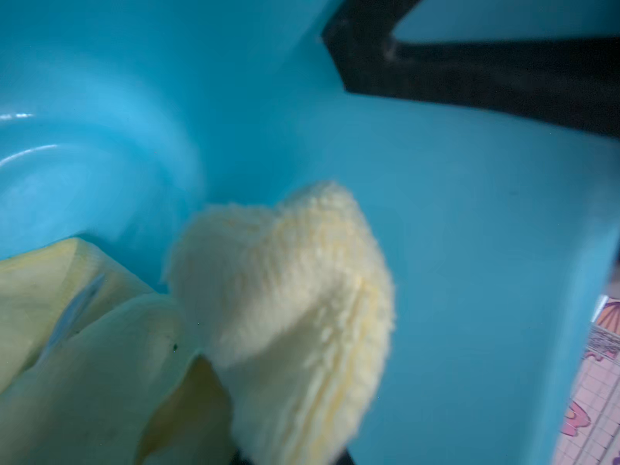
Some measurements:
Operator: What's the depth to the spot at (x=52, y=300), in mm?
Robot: Approx. 120 millimeters
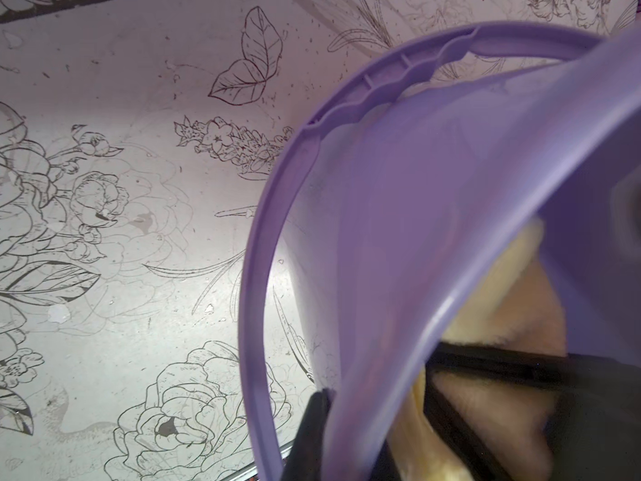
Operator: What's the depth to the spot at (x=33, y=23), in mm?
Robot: Approx. 173 millimeters
